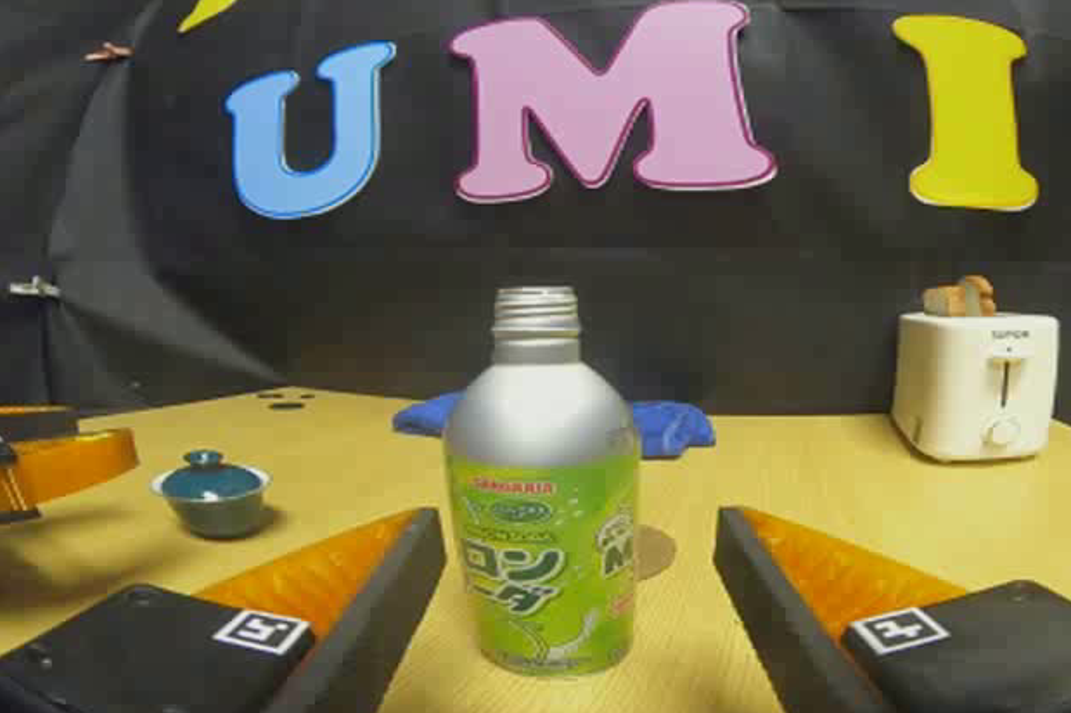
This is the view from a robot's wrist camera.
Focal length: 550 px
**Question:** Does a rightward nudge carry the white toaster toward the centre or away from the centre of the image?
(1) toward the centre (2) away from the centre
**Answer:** 2

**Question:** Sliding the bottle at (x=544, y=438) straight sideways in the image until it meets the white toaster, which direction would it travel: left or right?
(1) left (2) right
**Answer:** 2

